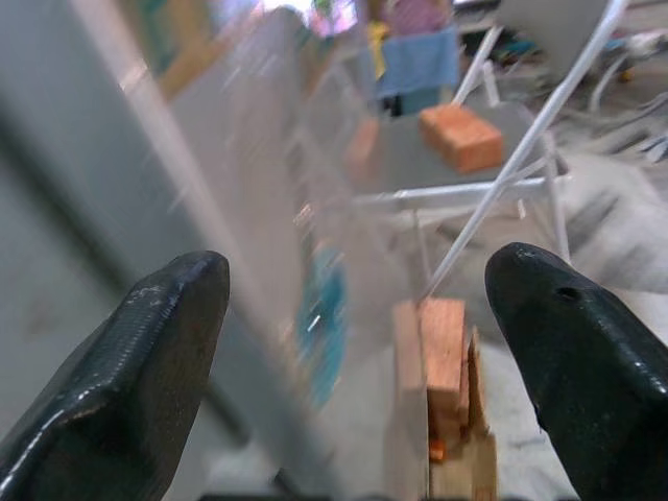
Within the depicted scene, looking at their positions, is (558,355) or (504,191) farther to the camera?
(504,191)

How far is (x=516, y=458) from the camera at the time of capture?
2.689 ft

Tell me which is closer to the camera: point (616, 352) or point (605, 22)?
point (616, 352)

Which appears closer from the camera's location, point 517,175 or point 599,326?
point 599,326

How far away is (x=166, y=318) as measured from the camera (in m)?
0.068

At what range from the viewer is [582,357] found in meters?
0.069

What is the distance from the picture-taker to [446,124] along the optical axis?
2.892ft

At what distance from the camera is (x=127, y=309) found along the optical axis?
69 millimetres

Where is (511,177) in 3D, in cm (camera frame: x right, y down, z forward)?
(32.1, -13.2, 77.8)

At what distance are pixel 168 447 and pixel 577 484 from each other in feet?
0.226

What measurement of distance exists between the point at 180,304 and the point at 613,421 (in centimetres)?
7.0

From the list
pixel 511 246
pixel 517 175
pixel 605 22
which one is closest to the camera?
pixel 511 246

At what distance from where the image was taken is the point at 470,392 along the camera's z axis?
0.856m

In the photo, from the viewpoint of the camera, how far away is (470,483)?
30.78 inches

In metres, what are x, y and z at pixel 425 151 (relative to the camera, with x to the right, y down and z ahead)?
(0.191, -0.211, 0.918)

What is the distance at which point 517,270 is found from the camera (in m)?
0.090

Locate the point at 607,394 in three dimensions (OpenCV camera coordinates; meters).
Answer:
(0.041, 0.022, 0.064)

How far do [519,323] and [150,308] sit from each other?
0.232ft

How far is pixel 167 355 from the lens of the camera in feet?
0.221

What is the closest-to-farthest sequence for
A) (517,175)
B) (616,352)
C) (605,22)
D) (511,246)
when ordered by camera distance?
(616,352) → (511,246) → (605,22) → (517,175)

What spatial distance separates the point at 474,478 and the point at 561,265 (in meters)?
0.841

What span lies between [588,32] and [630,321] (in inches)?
29.06
